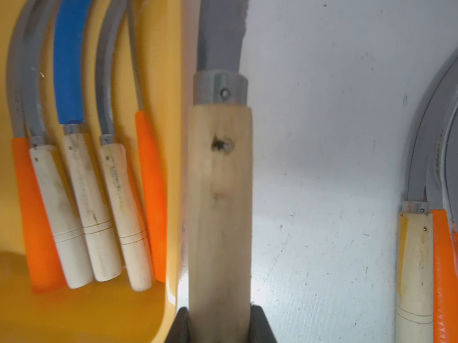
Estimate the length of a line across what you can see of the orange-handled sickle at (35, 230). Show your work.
Physical size ~ 13.4 cm
Edge pixels: (12, 139), (50, 290)
Size in pixels = sqrt((50 - 12)**2 + (290 - 139)**2) = 156 px
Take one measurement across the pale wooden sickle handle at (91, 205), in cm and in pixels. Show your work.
Physical size ~ 2.1 cm
Edge pixels: (78, 209), (104, 203)
Size in pixels = sqrt((104 - 78)**2 + (209 - 203)**2) = 27 px
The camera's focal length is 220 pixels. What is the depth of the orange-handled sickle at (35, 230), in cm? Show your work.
Depth = focal length * physical size / size in pixels = 220 * 13.4 / 156 = 18.9 cm
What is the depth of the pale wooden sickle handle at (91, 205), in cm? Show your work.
Depth = focal length * physical size / size in pixels = 220 * 2.1 / 27 = 17.1 cm
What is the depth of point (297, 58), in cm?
17.4
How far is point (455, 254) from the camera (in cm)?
17.3
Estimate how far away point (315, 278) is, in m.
0.192
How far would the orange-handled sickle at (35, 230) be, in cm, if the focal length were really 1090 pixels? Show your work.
Depth = focal length * physical size / size in pixels = 1090 * 13.4 / 156 = 93.6 cm
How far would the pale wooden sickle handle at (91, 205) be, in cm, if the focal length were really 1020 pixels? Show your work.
Depth = focal length * physical size / size in pixels = 1020 * 2.1 / 27 = 79.3 cm
